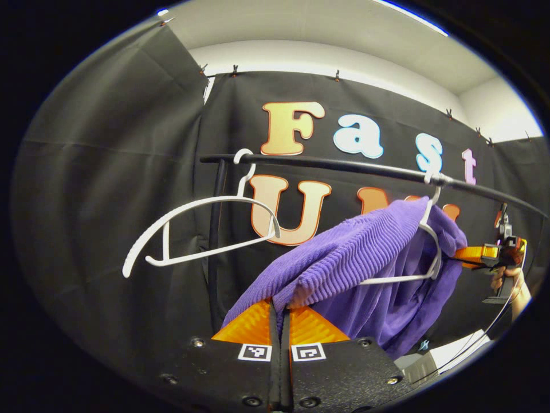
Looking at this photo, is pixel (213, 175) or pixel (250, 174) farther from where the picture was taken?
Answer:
pixel (213, 175)
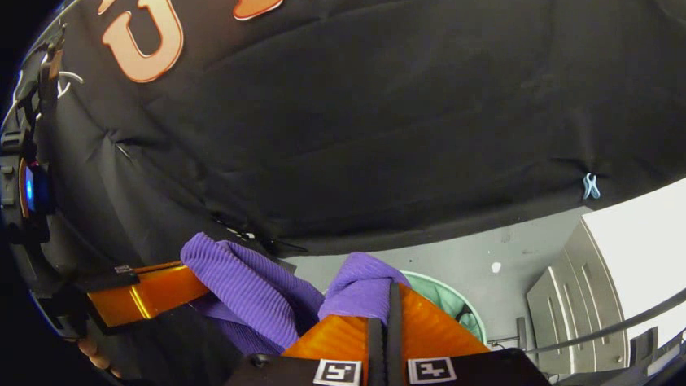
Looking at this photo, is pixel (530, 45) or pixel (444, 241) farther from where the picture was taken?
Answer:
pixel (444, 241)
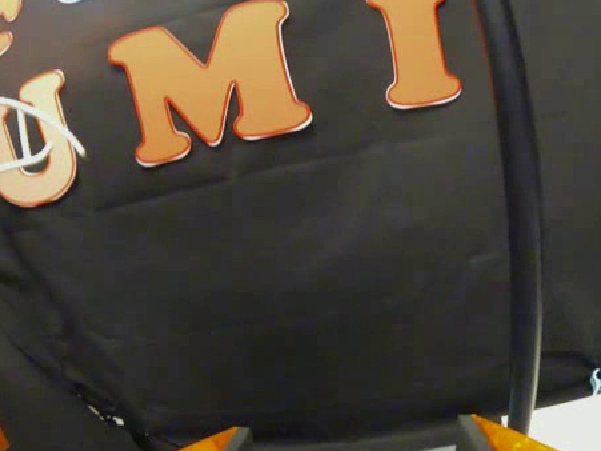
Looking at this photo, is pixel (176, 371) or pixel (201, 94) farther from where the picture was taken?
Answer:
pixel (176, 371)
